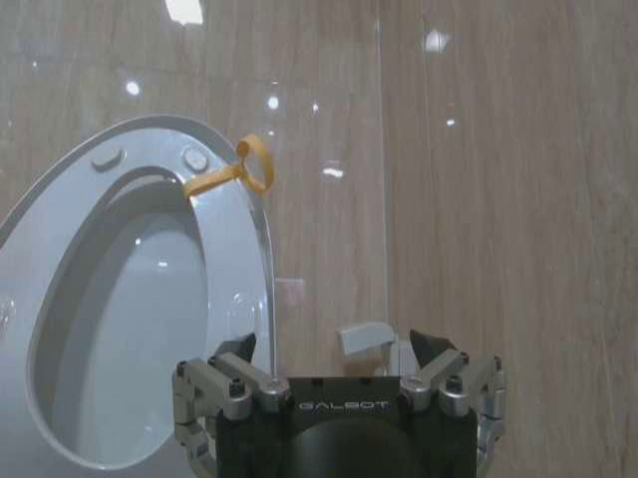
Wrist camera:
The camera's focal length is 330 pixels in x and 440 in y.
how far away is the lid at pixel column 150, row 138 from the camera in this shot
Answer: roughly 50.3 cm
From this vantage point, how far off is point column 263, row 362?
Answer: roughly 40.5 cm
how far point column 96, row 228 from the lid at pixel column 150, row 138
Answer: roughly 12.8 cm
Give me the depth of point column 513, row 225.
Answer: roughly 40.1 cm
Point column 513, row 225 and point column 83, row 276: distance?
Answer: roughly 58.0 cm
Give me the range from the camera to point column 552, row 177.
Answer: roughly 34.8 cm
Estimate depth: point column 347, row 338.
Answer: roughly 66.2 cm
